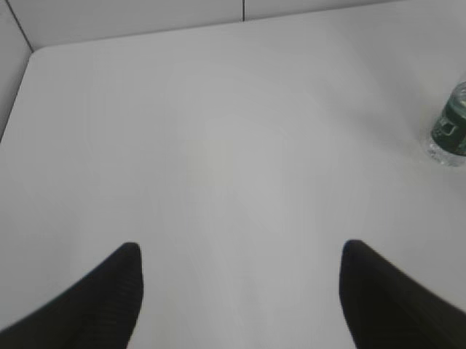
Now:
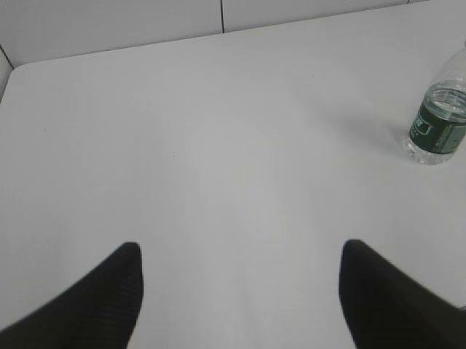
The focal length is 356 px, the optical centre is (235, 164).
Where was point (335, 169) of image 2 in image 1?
[351, 166]
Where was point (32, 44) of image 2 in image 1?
[50, 27]
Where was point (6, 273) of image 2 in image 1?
[19, 255]
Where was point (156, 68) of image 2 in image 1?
[173, 56]
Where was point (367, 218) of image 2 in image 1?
[382, 219]
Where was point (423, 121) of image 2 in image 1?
[447, 121]
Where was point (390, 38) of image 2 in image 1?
[415, 33]
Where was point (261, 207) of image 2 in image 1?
[274, 202]
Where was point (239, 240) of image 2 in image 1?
[250, 234]
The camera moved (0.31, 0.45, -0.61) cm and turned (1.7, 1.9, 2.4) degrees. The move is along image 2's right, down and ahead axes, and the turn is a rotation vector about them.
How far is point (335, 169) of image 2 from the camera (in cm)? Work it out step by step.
Same point in image 1: (351, 166)
Lens distortion: small
Without the rotation = (351, 166) rotated by (-1.7, -1.9, -2.4) degrees = (338, 172)
Disparity in x = 338 − 335 = 3 px, too small to triangulate
Depth by eye ≈ 46.1 cm
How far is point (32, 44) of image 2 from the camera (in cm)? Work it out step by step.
Same point in image 1: (50, 27)
Lens distortion: small
Without the rotation = (50, 27) rotated by (-1.7, -1.9, -2.4) degrees = (31, 45)
Disparity in x = 31 − 32 = -1 px, too small to triangulate
Depth by eye ≈ 63.9 cm
